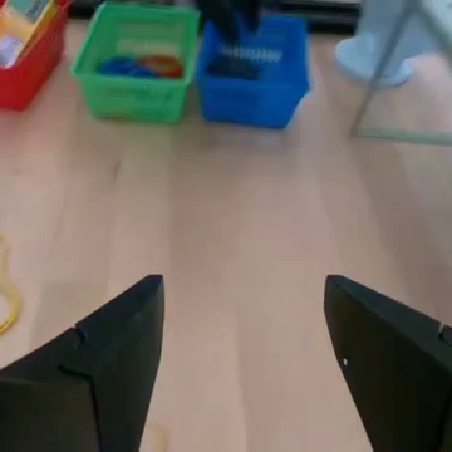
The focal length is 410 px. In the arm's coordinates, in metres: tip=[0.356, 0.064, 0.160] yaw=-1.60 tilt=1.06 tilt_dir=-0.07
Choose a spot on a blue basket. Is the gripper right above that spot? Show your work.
Blue basket: pixel (256, 102)
Where the gripper would land: (209, 442)
Error right in the picture: about 0.043 m
Error up in the picture: about 0.303 m
Picture right, in the arm's axes = (cos(yaw), sin(yaw)) = (cos(-1.60), sin(-1.60)) = (-0.029, -1.000)
Picture up, in the arm's axes = (-sin(yaw), cos(yaw)) = (1.000, -0.029)
Move = error right * picture right + error up * picture up = 0.043 * (-0.029, -1.000) + 0.303 * (1.000, -0.029) = (0.302, -0.052) m
Target = tip + move = (0.356, 0.064) + (0.302, -0.052) = (0.658, 0.012) m
Distance to move = sqrt(0.302^2 + (-0.052)^2) = 0.306 m
Lined up (within 0.02 m)? 0.306 >= 0.02, so no
